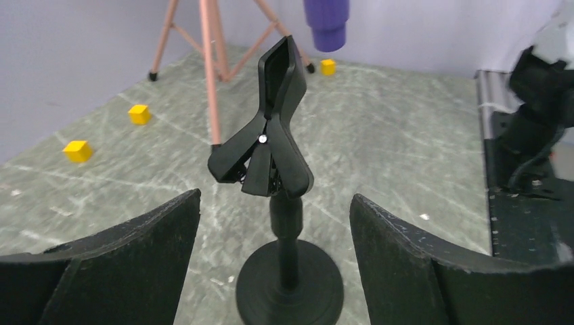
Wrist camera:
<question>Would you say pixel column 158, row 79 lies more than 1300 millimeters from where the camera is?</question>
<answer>no</answer>
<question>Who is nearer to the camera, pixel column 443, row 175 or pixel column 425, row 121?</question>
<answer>pixel column 443, row 175</answer>
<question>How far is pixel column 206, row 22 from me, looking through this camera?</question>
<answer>425 millimeters</answer>
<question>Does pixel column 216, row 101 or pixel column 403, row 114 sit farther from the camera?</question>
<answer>pixel column 403, row 114</answer>
